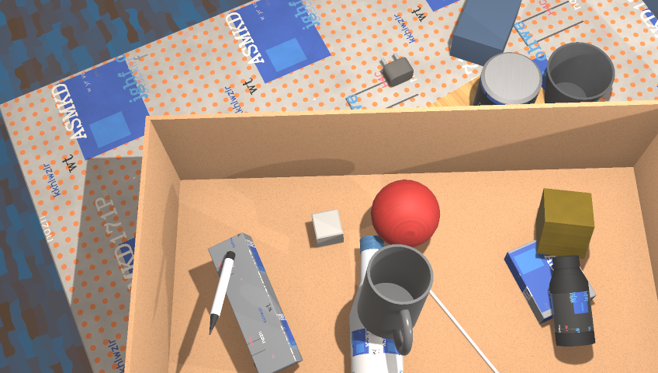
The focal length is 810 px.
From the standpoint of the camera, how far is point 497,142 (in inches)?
38.44

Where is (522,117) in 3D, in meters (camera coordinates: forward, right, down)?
(0.919, 0.220, -0.078)

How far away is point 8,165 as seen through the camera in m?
2.078

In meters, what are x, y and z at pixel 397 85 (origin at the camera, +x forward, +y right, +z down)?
(1.112, 0.094, -0.139)

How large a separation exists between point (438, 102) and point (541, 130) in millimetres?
188

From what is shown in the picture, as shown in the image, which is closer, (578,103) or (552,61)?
(578,103)

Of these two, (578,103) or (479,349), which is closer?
(578,103)

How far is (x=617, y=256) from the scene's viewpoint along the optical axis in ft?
3.283

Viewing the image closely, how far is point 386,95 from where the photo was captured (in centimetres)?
110.6

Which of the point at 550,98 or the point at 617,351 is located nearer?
the point at 617,351

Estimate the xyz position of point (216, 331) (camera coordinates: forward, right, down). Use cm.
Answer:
(98.1, -13.6, 17.5)

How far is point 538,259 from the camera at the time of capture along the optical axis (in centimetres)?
97.3

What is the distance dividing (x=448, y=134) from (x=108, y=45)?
4.919 ft

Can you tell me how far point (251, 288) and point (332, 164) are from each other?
19.7 cm

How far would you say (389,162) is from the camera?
102.4cm

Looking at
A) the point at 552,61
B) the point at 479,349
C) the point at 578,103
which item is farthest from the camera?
the point at 552,61

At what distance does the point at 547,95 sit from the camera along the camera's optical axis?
105.9 cm

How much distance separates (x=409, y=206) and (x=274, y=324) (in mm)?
204

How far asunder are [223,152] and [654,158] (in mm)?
522

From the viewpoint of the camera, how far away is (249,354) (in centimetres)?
96.8

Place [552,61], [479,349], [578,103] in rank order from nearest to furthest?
1. [578,103]
2. [479,349]
3. [552,61]

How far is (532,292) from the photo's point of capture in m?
0.957

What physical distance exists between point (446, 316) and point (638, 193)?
297 mm
